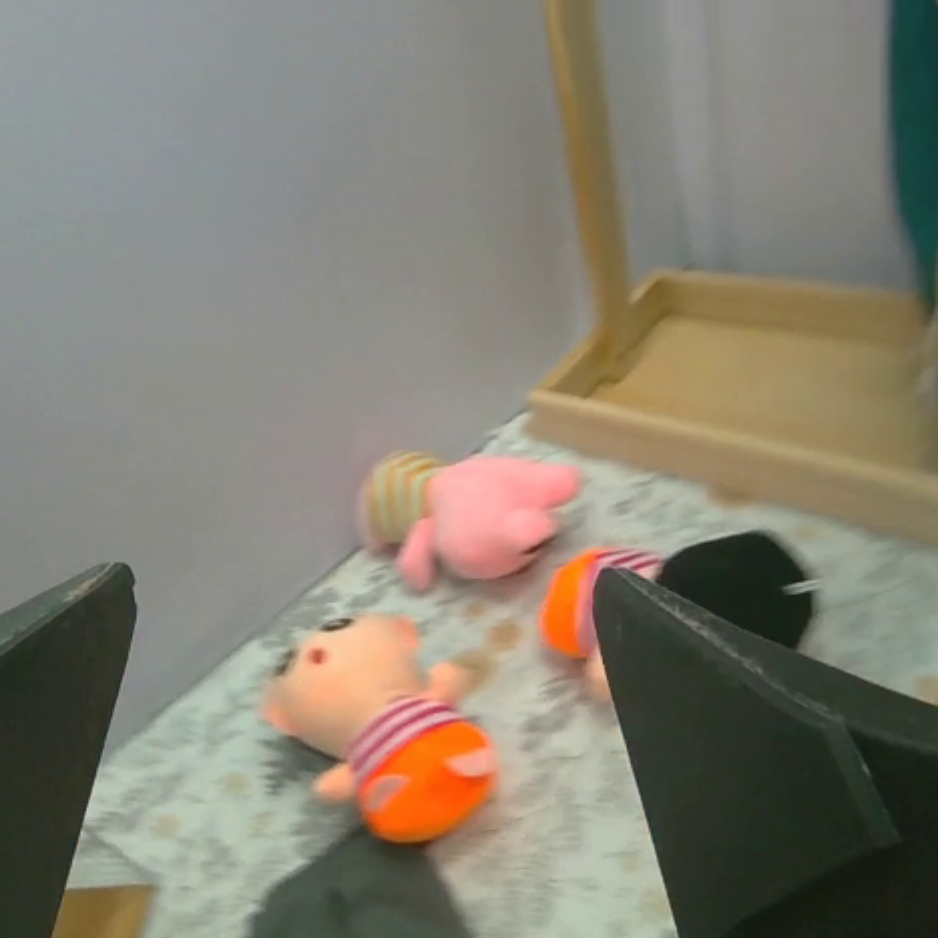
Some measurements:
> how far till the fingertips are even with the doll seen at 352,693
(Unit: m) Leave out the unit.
0.14
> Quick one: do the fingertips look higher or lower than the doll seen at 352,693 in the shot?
higher
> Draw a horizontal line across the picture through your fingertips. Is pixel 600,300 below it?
no
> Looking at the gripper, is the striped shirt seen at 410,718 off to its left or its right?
right
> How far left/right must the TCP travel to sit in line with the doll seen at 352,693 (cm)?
left: 1
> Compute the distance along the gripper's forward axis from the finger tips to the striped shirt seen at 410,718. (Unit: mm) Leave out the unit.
123
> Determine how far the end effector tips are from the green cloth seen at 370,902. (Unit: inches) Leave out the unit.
16
